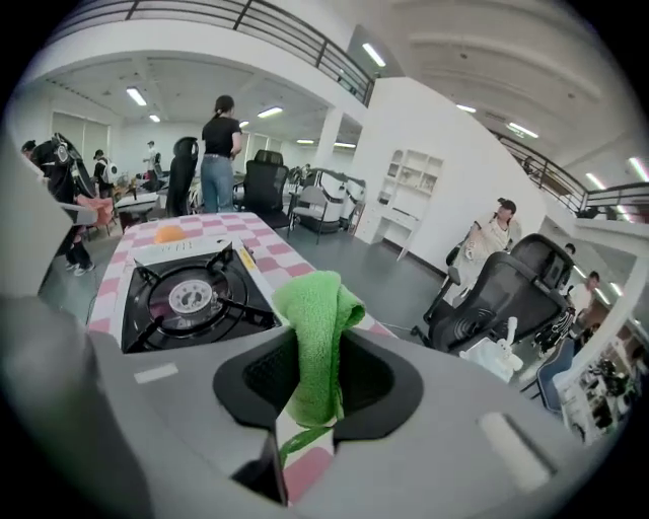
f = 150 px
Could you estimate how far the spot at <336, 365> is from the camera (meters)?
0.08
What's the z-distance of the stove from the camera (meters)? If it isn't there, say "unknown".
0.19
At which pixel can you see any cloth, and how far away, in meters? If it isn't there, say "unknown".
<313, 340>, 0.08 m
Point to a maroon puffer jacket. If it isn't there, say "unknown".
unknown
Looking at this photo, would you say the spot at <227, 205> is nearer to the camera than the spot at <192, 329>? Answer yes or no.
no
